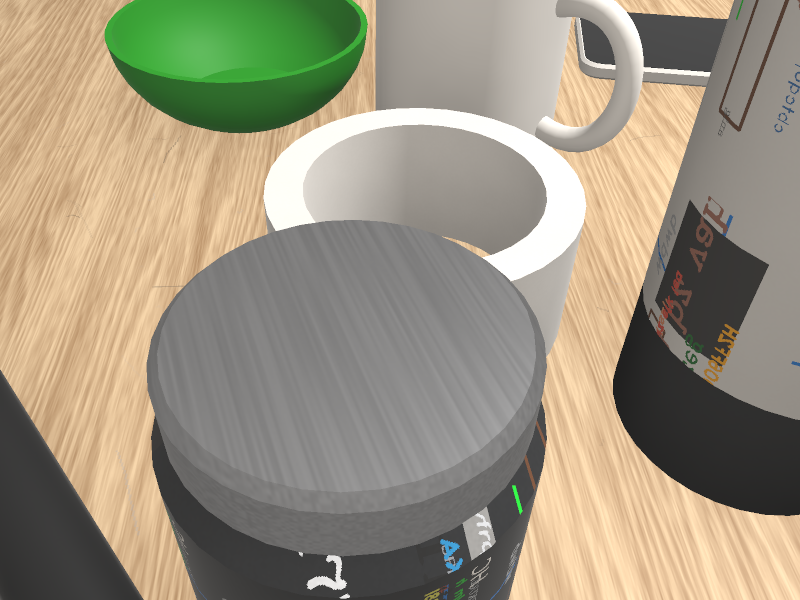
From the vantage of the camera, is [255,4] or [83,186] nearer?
[83,186]

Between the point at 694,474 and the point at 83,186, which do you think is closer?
the point at 694,474

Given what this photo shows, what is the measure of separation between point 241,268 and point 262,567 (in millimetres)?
50

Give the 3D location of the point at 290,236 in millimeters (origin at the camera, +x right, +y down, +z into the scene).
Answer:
(-20, -12, 139)

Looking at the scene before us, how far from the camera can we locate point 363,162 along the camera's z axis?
10.49 inches

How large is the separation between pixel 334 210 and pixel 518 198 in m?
0.065

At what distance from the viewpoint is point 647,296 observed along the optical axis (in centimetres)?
20.7

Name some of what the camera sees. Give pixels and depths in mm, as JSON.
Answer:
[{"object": "mug", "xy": [501, 62], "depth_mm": 280}]

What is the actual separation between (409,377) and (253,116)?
0.751 feet

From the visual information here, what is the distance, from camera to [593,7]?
267 mm

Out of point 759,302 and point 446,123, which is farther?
point 446,123

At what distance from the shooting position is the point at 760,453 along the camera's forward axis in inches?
7.54

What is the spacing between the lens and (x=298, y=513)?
0.100 meters

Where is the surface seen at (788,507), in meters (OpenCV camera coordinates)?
(0.105, 0.056, 0.204)

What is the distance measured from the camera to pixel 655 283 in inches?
7.89

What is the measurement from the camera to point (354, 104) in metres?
0.371

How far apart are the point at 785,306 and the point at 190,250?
20.4 cm

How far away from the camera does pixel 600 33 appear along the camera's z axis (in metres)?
0.421
